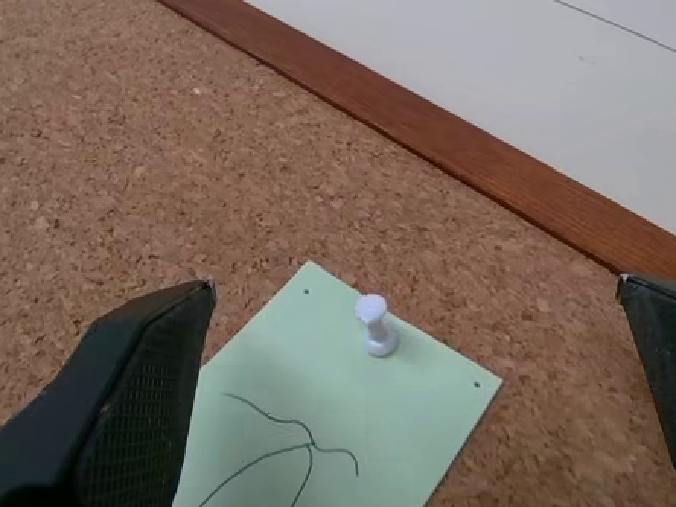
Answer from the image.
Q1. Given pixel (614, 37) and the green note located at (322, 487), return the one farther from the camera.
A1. Pixel (614, 37).

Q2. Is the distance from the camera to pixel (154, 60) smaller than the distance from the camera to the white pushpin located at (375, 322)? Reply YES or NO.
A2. NO.

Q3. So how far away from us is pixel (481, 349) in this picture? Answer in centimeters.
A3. 12.7 centimeters.

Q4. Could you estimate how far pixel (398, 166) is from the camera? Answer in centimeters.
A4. 16.0 centimeters.

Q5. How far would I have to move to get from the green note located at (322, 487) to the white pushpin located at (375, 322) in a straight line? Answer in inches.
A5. 1.3 inches.

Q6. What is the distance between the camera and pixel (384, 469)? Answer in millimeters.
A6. 113 millimeters.

